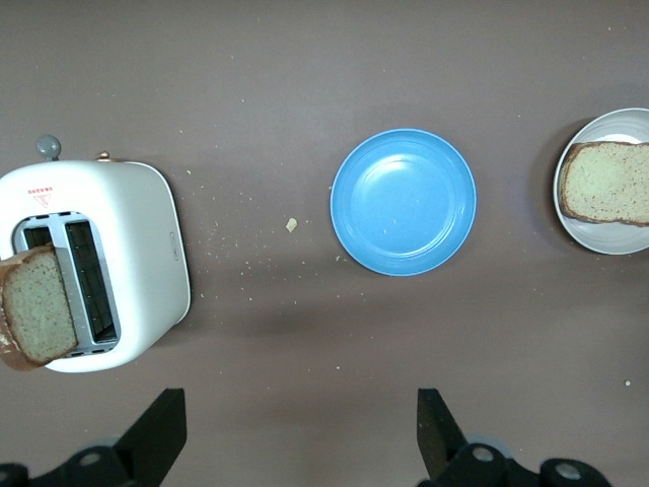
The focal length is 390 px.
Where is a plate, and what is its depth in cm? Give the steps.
Pixel: (404, 187)
Endpoints: (403, 129), (403, 275)
Apparent span = 275 − 129 = 146 px
True span ≈ 19.8 cm
Distance from the camera = focal length × true span / apparent span = 390 × 19.8 / 146 = 52.9 cm
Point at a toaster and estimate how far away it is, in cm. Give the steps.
Pixel: (104, 210)
Endpoints: (72, 161), (117, 366)
Apparent span = √((117 − 72)² + (366 − 161)²) = 210 px
True span ≈ 21.4 cm
Distance from the camera = focal length × true span / apparent span = 390 × 21.4 / 210 = 39.7 cm
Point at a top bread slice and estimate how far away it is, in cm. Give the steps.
Pixel: (604, 175)
Endpoints: (603, 142), (603, 222)
Apparent span = 222 − 142 = 80 px
True span ≈ 10.9 cm
Distance from the camera = focal length × true span / apparent span = 390 × 10.9 / 80 = 53.1 cm
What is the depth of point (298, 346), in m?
0.585
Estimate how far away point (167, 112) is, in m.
0.525
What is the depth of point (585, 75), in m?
0.532
